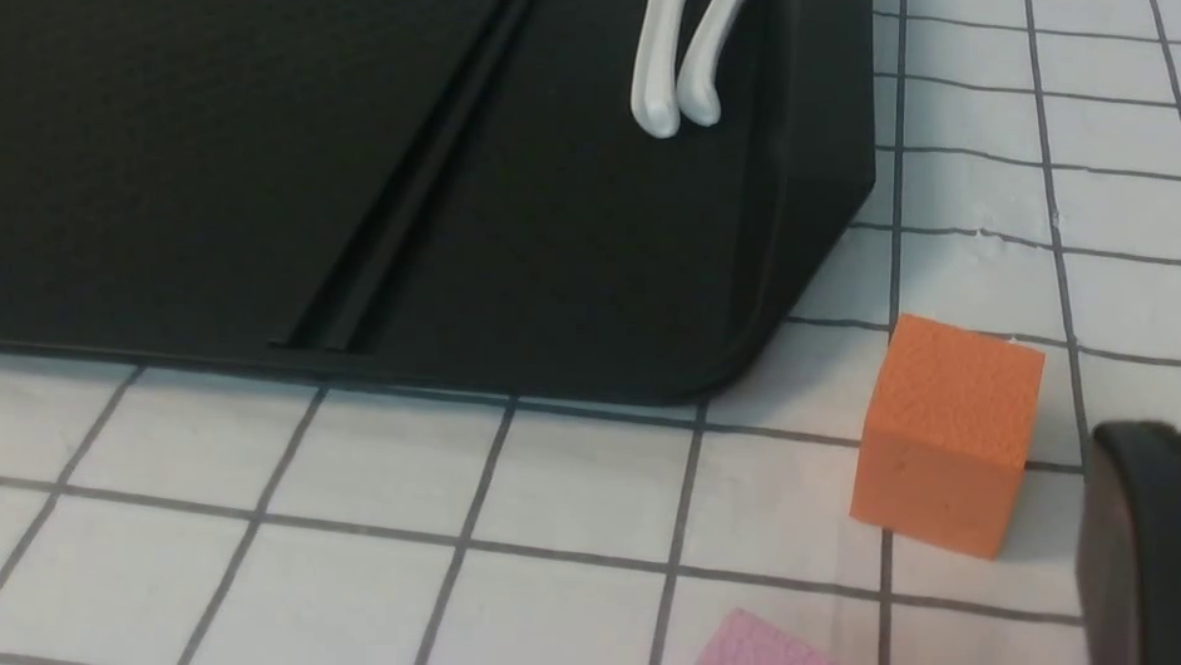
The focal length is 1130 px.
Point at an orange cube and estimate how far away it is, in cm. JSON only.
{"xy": [950, 433], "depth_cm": 23.6}
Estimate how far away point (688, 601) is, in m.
0.245
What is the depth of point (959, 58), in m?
0.404
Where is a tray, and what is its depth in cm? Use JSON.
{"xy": [164, 77], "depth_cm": 37.7}
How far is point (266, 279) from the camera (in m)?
0.311
